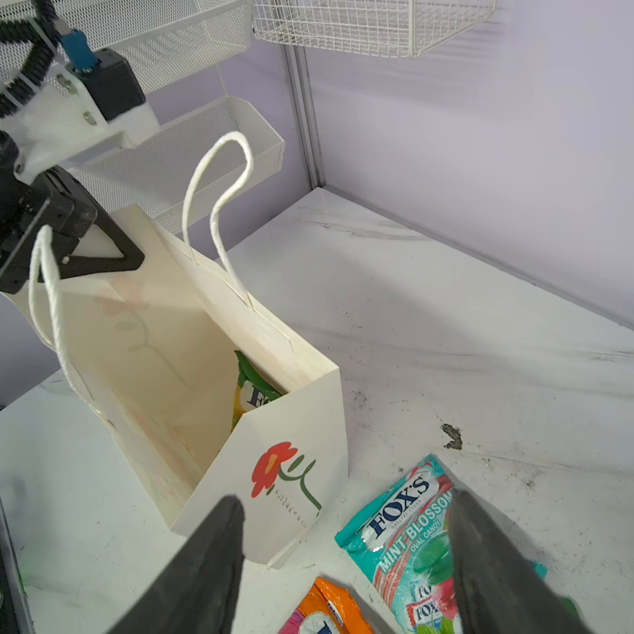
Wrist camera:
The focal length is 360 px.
[request] Scanning the photo from its left edge to its right, does the centre come before or after the dark stain at (447, 428)?
Options: after | before
[reply] before
[request] Compared with the spot now at the image centre, does the dark stain at (447, 428) slip out of the picture later or earlier when the camera turns right?
Options: later | earlier
[reply] later
